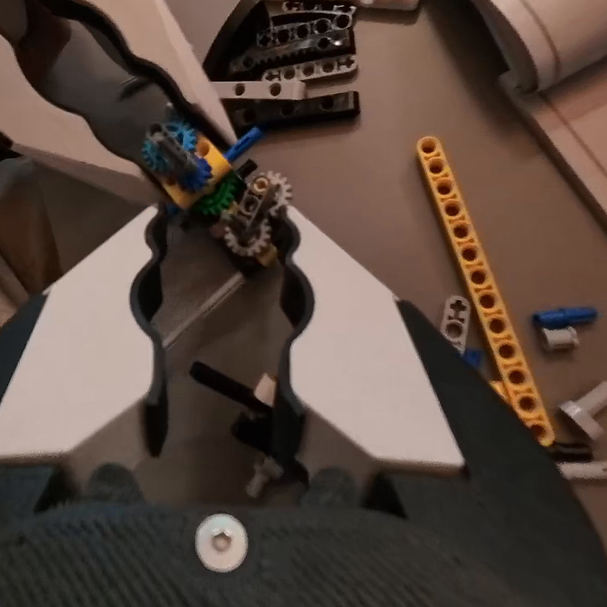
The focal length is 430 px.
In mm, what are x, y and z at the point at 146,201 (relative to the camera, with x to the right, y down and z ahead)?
(-61, -39, 151)

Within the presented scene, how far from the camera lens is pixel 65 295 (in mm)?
85

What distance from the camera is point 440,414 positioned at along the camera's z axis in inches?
3.03

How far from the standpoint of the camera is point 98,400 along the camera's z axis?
2.68 inches

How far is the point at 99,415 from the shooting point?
0.07m

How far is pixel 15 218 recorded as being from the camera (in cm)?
25.9

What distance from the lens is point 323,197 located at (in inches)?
6.73

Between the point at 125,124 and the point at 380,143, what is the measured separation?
0.12 meters

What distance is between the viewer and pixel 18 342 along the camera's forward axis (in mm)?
74

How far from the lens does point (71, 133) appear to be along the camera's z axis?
0.13m

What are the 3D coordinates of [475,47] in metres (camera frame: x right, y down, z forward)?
(0.061, -0.096, 0.162)

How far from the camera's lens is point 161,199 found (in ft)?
0.50

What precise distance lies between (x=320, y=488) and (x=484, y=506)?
22 mm

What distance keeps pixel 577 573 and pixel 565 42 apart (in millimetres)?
136

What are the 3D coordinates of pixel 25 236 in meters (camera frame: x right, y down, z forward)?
(-0.186, -0.044, 0.253)
